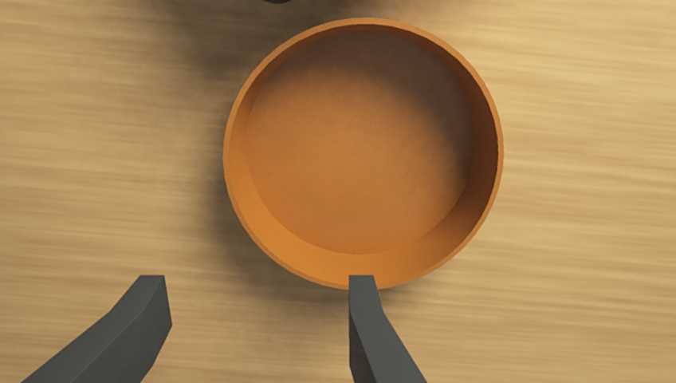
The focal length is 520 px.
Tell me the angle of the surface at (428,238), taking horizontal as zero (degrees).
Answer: 83
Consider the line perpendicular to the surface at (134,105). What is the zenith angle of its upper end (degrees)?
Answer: 0
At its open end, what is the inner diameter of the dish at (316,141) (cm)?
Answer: 10.7
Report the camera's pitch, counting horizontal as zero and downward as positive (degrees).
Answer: 72
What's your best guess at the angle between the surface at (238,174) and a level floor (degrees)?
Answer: 84
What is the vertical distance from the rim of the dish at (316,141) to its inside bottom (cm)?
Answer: 2.6
